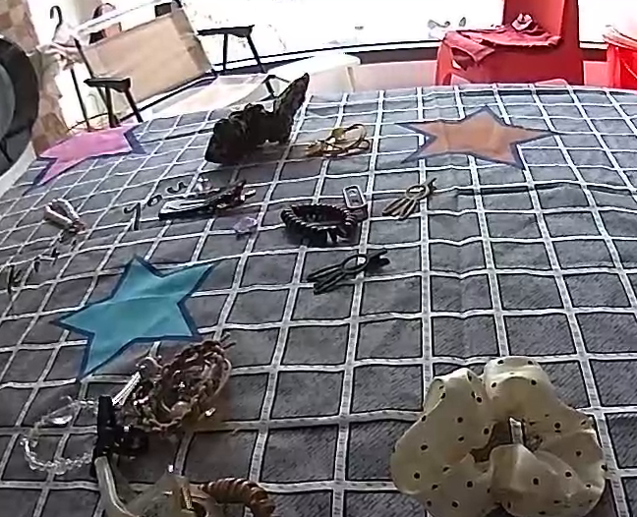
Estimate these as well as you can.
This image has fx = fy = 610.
is point <460, 414> closer than 0.5m to the camera
Answer in JSON.

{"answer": true}

How far from the camera would you say point <144, 104> is, in m? Answer in JSON.

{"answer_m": 1.79}

Estimate depth: point <218, 384>. I need it in m. Answer in JSON.

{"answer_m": 0.32}

So how far away from us is point <422, 12> in this picture, in m? Answer in JSON.

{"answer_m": 2.14}

Give me the range from the camera to point <270, 421>. I need it in m. Answer in JSON.

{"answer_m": 0.30}

Checking: how far is point <573, 3> from my camera right now, in m? Answer in JSON.

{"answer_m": 1.61}

In three-dimensional space, how far apart are point <218, 384> and point <460, 414>, in m? Answer in JSON.

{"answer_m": 0.14}

If I'm looking through this camera, how far away is point <262, 36>, in m? Answer in JSON.

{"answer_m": 2.28}

